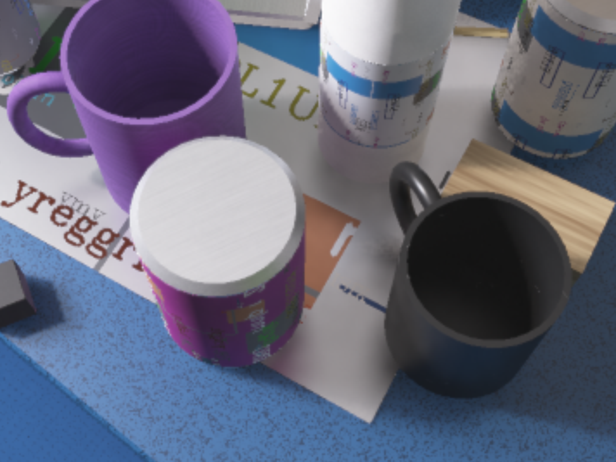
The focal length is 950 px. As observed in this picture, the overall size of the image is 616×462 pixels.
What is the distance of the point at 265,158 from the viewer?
40.3cm

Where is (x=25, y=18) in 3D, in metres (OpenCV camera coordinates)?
(-0.161, -0.121, 0.525)

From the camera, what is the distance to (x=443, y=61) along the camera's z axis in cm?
44.2

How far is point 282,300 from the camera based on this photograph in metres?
0.420

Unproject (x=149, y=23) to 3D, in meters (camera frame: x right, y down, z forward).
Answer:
(-0.080, -0.105, 0.471)

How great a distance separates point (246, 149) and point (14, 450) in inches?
33.97

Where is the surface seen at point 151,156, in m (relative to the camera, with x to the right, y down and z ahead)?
(-0.073, -0.034, 0.437)

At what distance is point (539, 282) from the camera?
453 mm

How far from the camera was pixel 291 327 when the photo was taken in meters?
0.470

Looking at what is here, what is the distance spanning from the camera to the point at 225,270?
38.2cm

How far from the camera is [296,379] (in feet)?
1.568

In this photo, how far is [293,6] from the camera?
21.90 inches

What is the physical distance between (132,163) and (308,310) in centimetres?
12.0

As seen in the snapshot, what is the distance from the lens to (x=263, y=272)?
0.384 meters
